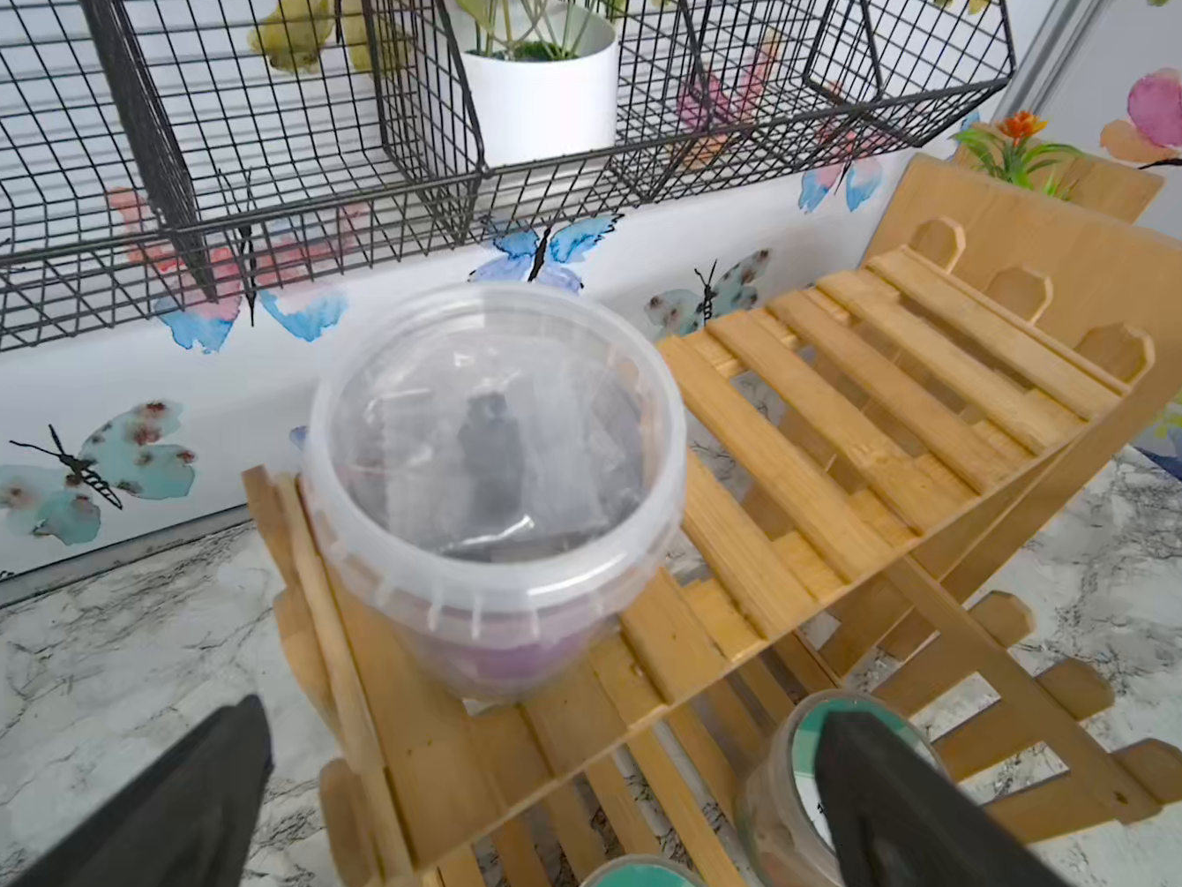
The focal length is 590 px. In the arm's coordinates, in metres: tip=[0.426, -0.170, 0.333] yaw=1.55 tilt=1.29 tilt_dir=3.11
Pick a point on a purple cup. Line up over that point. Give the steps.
Purple cup: pixel (490, 484)
Where the gripper would land: (529, 814)
Offset right in the image: about -0.010 m
Offset up in the image: about 0.028 m
Image right, in the arm's axes = (cos(yaw), sin(yaw)) = (cos(1.55), sin(1.55)) = (0.021, 1.000)
Image up, in the arm's axes = (-sin(yaw), cos(yaw)) = (-1.000, 0.021)
Move = offset right * image right + offset up * image up = -0.010 * (0.021, 1.000) + 0.028 * (-1.000, 0.021) = (-0.028, -0.009) m
Goal = tip + move = (0.426, -0.170) + (-0.028, -0.009) = (0.398, -0.179) m
Distance to move = sqrt((-0.028)^2 + (-0.009)^2) = 0.029 m
Lined up already (within 0.02 m)? 0.029 >= 0.02, so no
